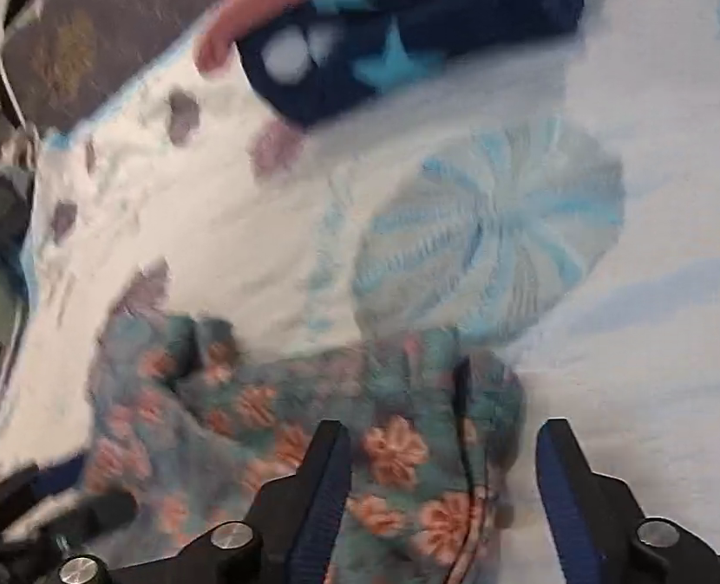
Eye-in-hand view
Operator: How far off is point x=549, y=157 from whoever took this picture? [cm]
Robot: 19
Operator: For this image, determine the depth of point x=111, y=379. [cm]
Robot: 25
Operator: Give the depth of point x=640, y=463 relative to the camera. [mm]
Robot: 114
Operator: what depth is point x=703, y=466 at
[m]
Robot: 0.10
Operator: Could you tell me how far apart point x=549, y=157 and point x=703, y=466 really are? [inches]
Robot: 5
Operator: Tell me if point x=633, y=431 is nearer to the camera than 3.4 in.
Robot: no
